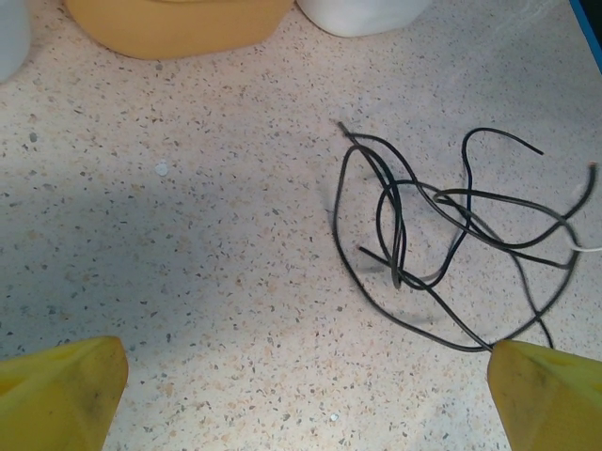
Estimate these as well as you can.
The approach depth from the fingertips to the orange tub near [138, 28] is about 6.0 inches.
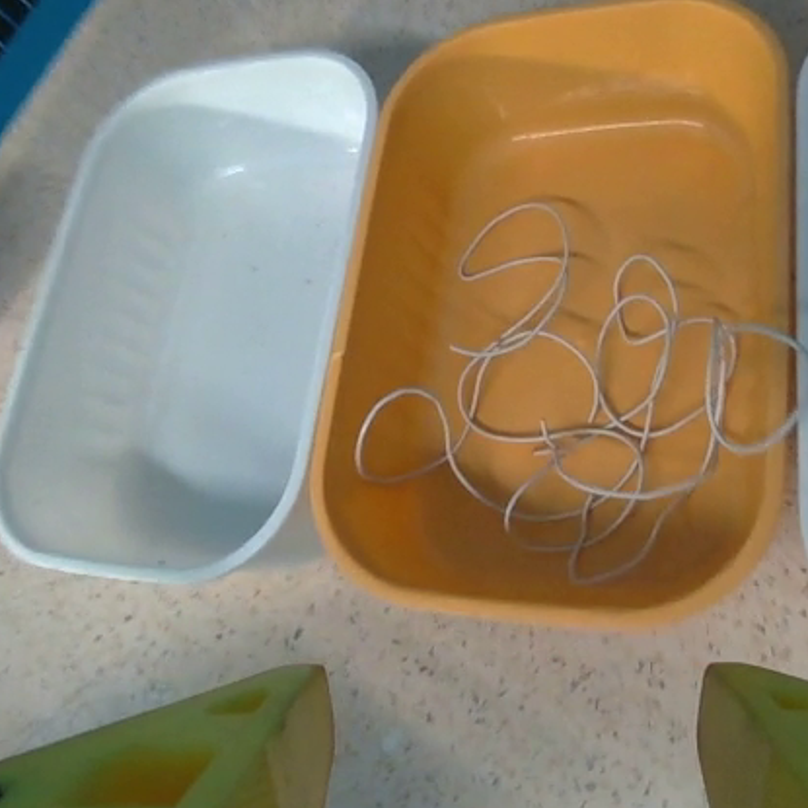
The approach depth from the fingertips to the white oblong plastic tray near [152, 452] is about 10.6 inches.
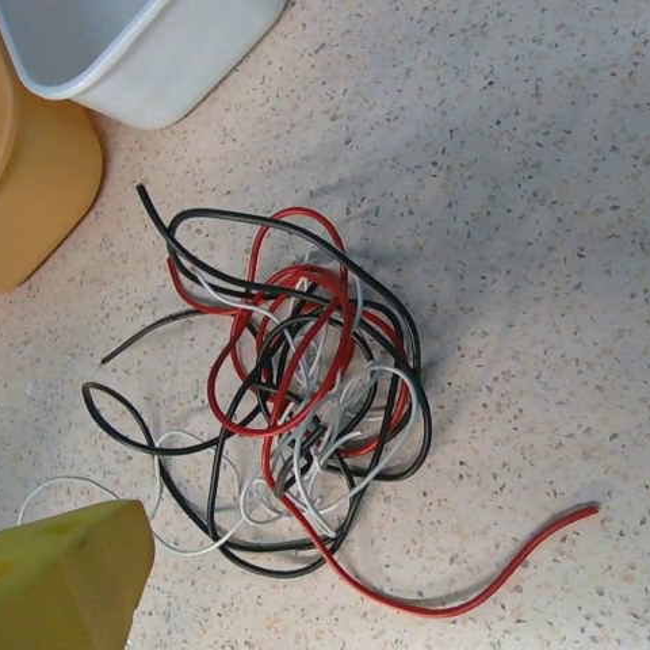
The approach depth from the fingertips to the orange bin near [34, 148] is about 9.3 inches.
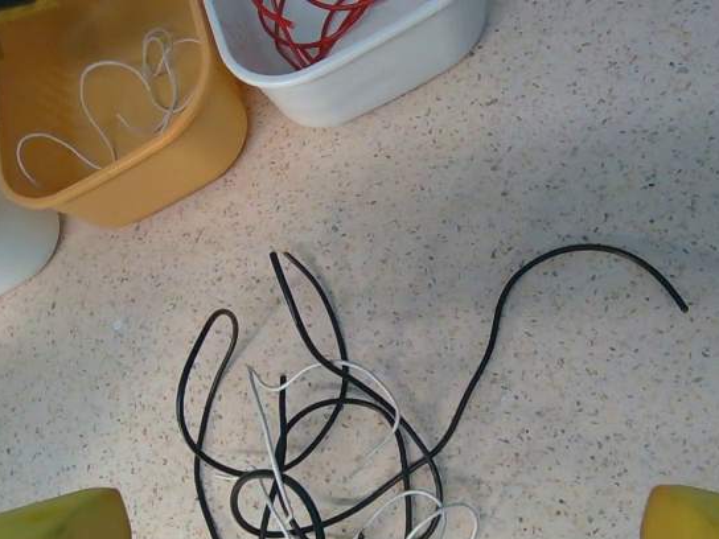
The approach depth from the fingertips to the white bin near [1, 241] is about 10.2 inches.
